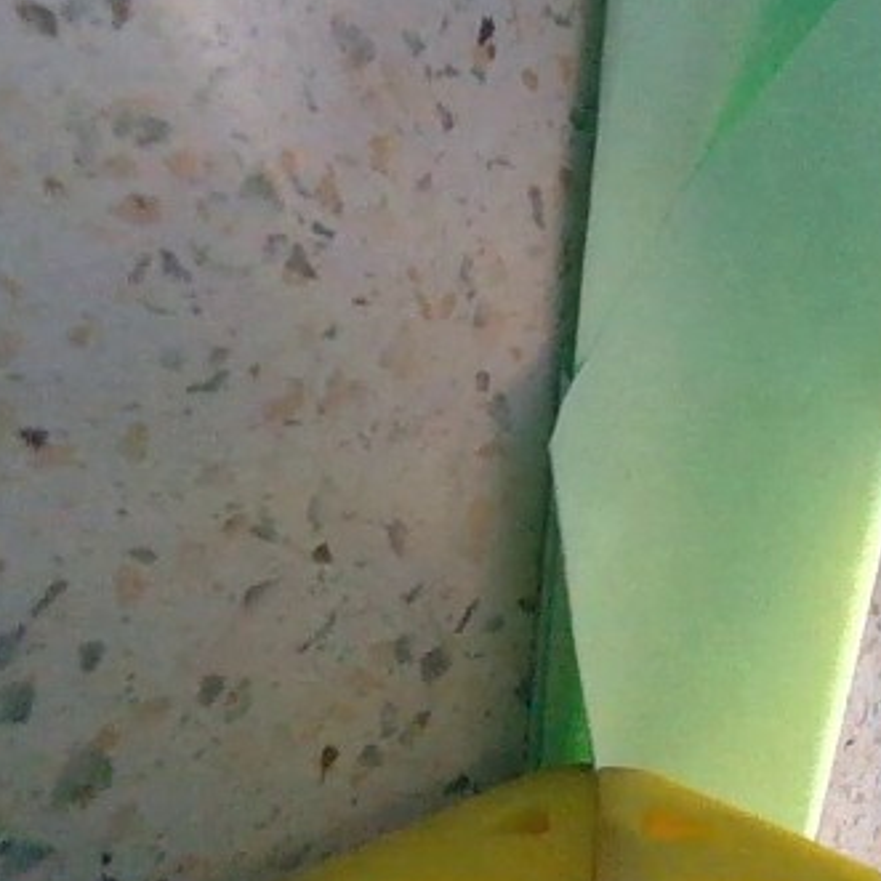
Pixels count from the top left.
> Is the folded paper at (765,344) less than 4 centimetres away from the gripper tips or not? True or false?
False
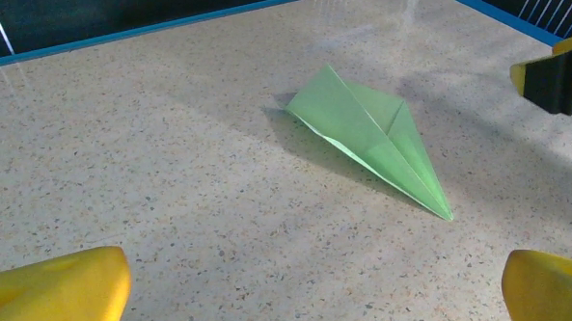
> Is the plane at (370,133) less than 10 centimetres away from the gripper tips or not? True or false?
False
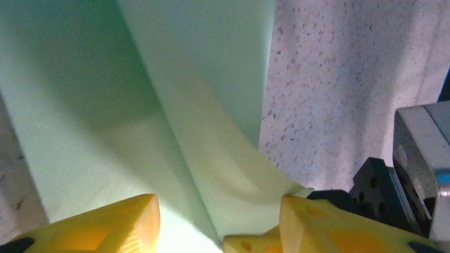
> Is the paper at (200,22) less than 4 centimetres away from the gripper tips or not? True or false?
False
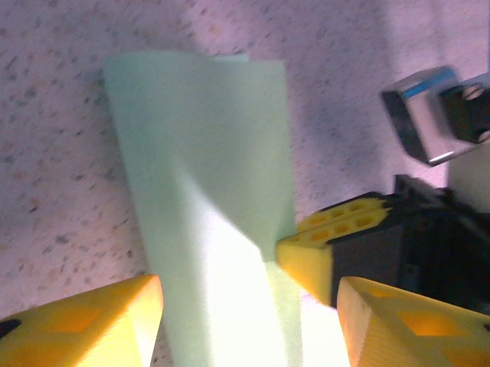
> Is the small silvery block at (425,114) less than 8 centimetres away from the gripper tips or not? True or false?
False
